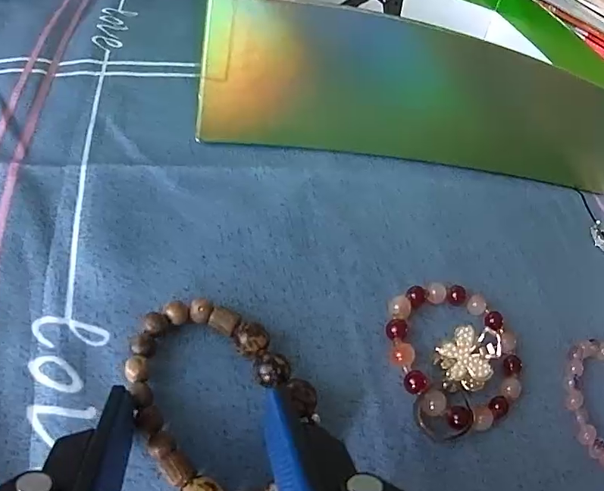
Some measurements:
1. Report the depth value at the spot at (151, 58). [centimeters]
24.8
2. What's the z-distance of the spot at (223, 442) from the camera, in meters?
0.122
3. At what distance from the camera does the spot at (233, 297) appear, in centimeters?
15.5
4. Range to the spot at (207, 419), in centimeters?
12.6
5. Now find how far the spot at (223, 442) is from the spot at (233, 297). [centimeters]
5.0
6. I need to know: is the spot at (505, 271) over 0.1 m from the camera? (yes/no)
yes
